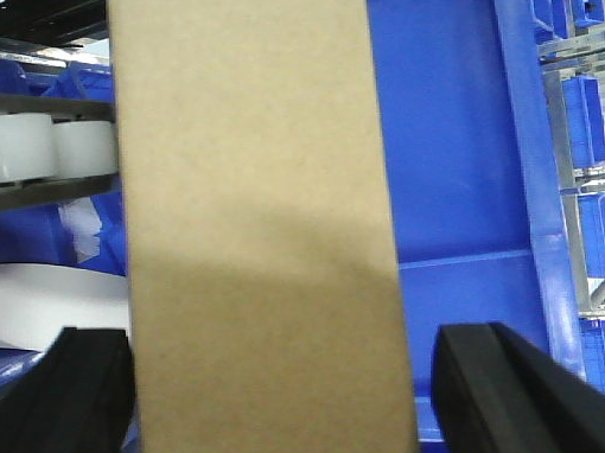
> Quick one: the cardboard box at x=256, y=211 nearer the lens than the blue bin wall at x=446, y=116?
Yes.
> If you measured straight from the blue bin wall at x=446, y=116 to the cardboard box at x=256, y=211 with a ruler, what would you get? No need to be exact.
Around 215 millimetres.
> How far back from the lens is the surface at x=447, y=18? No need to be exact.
Around 289 millimetres.
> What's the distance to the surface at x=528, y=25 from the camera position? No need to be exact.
Around 270 millimetres.
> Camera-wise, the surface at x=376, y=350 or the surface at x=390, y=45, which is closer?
The surface at x=376, y=350.
